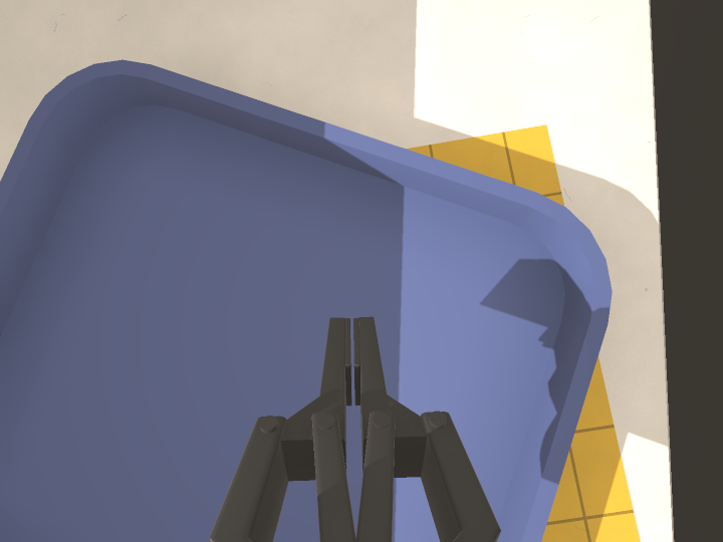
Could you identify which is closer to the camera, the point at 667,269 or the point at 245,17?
the point at 245,17

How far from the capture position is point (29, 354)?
0.219 metres

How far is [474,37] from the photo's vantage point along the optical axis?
0.761ft

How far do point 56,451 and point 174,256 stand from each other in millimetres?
111

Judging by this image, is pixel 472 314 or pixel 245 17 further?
pixel 245 17

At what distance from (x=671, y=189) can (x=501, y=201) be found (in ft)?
2.123

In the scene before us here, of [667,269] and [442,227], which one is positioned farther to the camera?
[667,269]

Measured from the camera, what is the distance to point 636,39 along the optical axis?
22.8 cm

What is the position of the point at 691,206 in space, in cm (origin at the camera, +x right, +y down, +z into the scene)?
(48.1, -9.4, 62.8)

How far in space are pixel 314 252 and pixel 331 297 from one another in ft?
0.081

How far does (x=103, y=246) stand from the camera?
0.224 metres

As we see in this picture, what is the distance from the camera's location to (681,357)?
0.639 metres

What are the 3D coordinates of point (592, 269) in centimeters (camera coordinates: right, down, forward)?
(9.8, -0.1, 18.2)

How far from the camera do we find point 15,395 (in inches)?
8.53

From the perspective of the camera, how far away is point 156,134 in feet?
0.754

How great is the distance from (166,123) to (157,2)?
0.075 meters

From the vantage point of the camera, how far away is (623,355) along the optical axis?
20.9 centimetres
